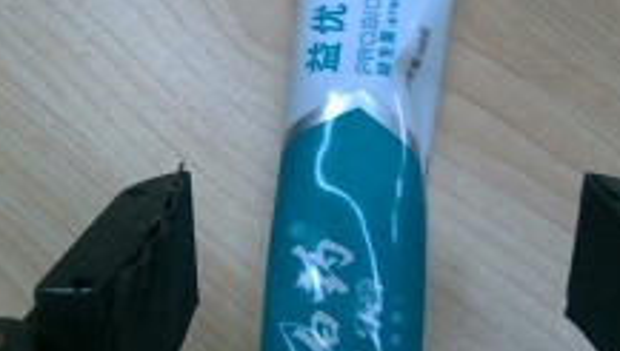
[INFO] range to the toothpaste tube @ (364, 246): 13.0cm
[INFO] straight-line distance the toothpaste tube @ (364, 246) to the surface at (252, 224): 3.3cm
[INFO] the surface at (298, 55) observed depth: 14.6cm
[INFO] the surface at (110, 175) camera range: 15.4cm
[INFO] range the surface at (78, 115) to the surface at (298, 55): 5.8cm
